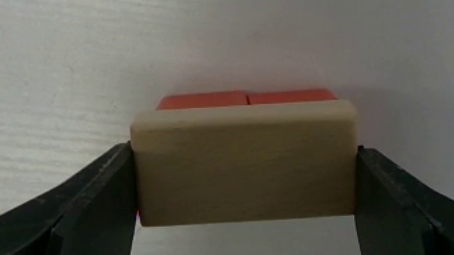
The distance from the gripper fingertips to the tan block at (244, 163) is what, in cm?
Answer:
Approx. 0.7cm.
